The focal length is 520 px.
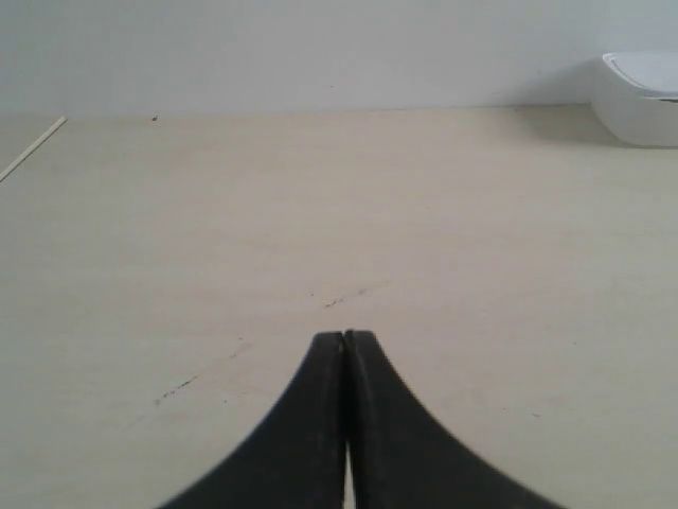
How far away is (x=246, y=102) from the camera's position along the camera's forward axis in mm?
665

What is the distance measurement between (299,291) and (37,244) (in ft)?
0.783

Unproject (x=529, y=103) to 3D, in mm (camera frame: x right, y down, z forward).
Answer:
(240, -160, 657)

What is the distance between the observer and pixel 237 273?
0.413m

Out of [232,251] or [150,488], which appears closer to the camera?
[150,488]

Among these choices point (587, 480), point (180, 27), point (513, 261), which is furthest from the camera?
point (180, 27)

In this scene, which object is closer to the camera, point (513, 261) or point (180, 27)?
point (513, 261)

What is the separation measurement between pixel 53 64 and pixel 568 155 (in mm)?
606

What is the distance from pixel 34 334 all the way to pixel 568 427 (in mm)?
348

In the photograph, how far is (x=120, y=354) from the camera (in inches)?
13.71

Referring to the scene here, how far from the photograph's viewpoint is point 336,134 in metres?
0.615

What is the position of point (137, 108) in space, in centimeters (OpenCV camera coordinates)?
(-25.6, -15.7, 67.3)

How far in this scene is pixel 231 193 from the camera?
513 mm

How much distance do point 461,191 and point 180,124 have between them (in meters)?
0.362

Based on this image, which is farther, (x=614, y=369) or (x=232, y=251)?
(x=232, y=251)

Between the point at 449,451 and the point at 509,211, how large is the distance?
42.4 centimetres

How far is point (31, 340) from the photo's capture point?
0.361m

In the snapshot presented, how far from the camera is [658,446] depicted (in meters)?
0.282

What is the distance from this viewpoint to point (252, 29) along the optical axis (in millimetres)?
609

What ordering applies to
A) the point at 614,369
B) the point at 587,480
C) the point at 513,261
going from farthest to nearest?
the point at 513,261
the point at 614,369
the point at 587,480

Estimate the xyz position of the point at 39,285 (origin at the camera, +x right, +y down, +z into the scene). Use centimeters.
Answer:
(-23.0, 4.2, 40.7)

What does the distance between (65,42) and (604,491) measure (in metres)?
0.680

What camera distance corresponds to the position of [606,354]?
1.095 ft
